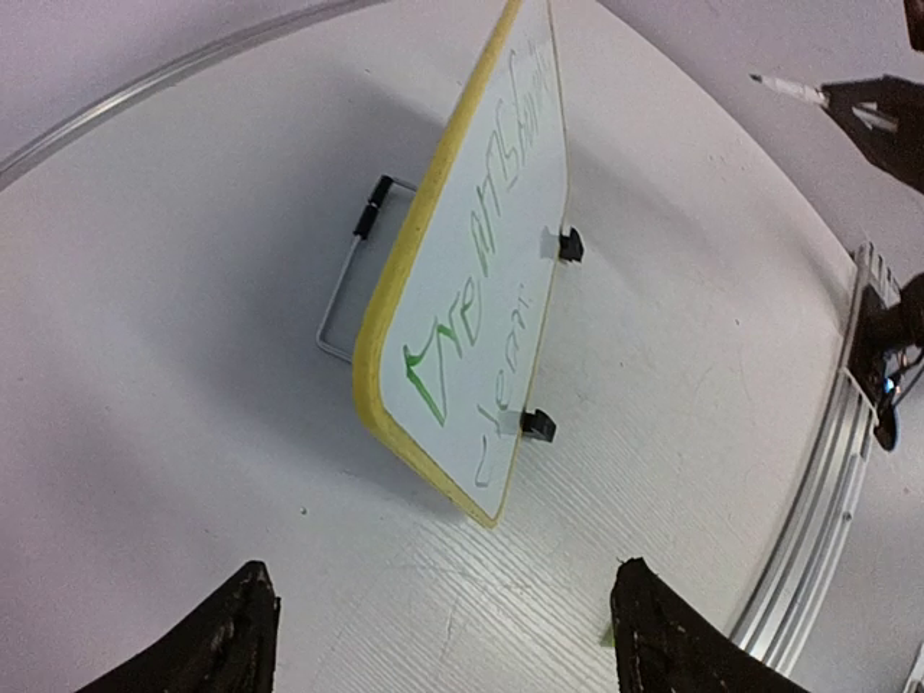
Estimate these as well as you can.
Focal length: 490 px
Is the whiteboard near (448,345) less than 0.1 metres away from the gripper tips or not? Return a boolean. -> True
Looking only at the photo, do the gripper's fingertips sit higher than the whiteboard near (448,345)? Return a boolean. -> False
